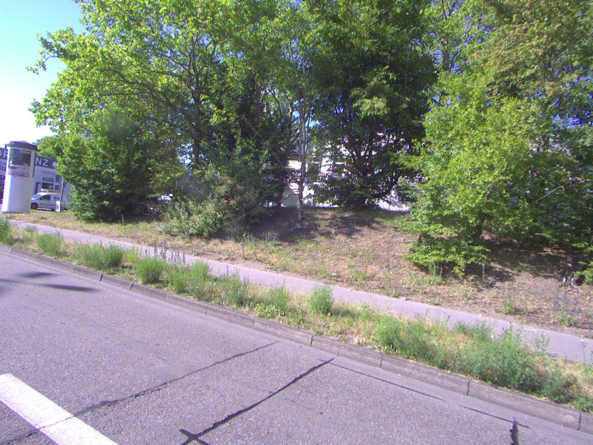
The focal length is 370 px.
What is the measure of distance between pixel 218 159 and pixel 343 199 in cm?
611

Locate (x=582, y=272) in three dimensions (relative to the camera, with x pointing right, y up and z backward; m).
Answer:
(6.77, -1.15, -9.04)

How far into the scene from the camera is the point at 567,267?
9121 millimetres

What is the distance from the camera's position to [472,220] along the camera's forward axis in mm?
9392

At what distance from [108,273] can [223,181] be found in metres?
6.75

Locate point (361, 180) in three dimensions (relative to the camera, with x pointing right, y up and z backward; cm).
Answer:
(268, 164, -1533)

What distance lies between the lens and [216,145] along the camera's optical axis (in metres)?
17.1

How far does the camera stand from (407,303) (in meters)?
8.40

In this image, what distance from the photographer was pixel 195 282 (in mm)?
6780

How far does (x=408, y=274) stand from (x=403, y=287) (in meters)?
1.09

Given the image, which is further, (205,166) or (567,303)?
(205,166)

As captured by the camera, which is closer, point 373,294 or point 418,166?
point 373,294

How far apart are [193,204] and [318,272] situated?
6.09m

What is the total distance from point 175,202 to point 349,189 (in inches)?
287

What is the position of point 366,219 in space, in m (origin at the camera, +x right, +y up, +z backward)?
(2.70, 0.11, -14.42)

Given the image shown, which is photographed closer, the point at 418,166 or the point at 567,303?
the point at 567,303

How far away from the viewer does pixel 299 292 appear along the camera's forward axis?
728cm

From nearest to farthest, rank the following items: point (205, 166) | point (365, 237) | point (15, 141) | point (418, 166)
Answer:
point (418, 166)
point (365, 237)
point (205, 166)
point (15, 141)

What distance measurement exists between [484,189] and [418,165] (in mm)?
3103

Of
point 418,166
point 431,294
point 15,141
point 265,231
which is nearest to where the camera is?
point 431,294

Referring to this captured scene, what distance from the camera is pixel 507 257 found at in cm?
1053

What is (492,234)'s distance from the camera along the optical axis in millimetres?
11961

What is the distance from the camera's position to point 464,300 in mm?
8657
